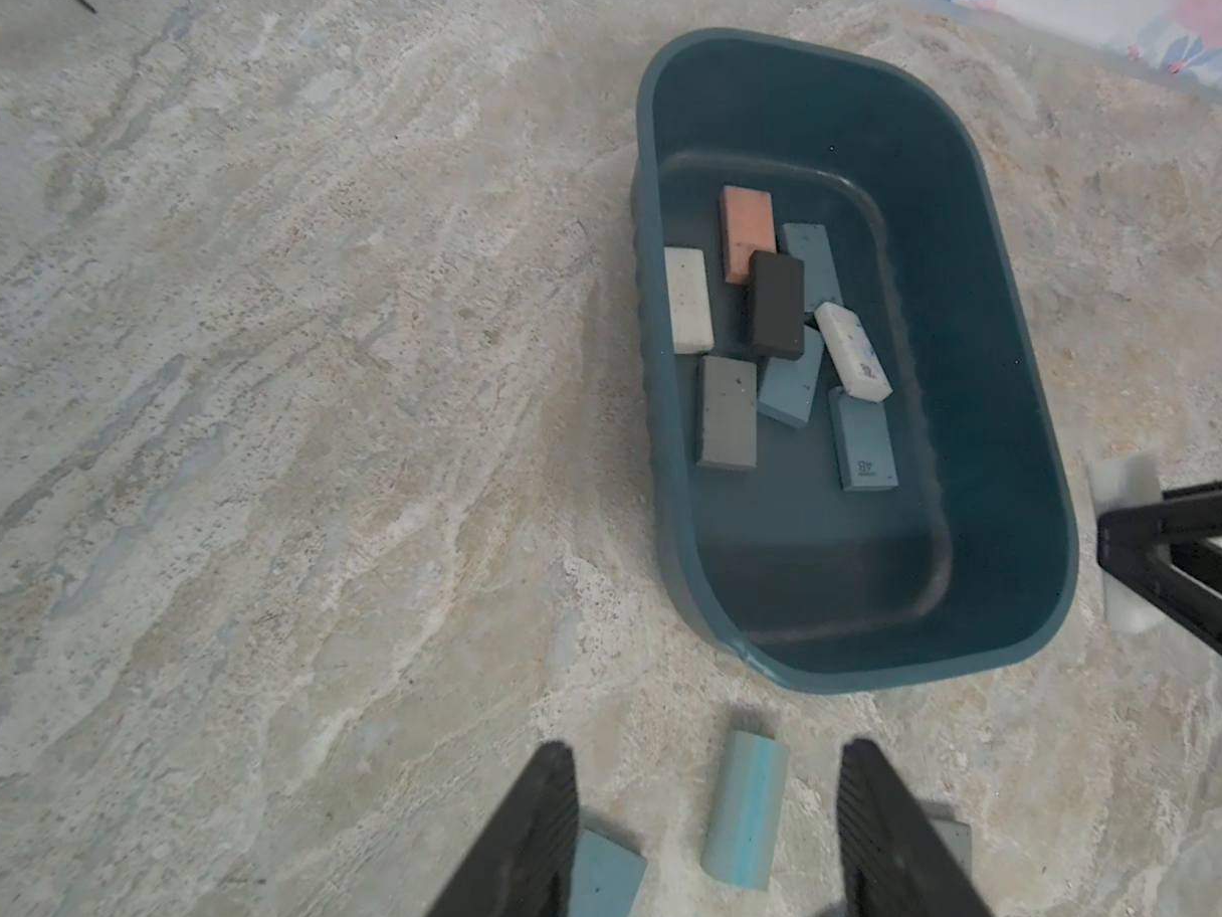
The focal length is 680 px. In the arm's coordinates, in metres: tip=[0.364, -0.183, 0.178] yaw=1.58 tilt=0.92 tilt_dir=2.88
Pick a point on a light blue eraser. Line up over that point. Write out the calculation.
Light blue eraser: pixel (746, 813)
Spot straight below the gripper: (553, 722)
Offset right in the image: about 0.067 m
Offset up in the image: about -0.028 m
Image right, in the arm's axes = (cos(yaw), sin(yaw)) = (cos(1.58), sin(1.58)) = (-0.009, 1.000)
Image up, in the arm's axes = (-sin(yaw), cos(yaw)) = (-1.000, -0.009)
Move = offset right * image right + offset up * image up = 0.067 * (-0.009, 1.000) + (-0.028) * (-1.000, -0.009) = (0.027, 0.067) m
Target = tip + move = (0.364, -0.183) + (0.027, 0.067) = (0.391, -0.116) m
Distance to move = sqrt(0.027^2 + 0.067^2) = 0.072 m
Lined up to begin with (within 0.02 m)? 0.072 >= 0.02, so no
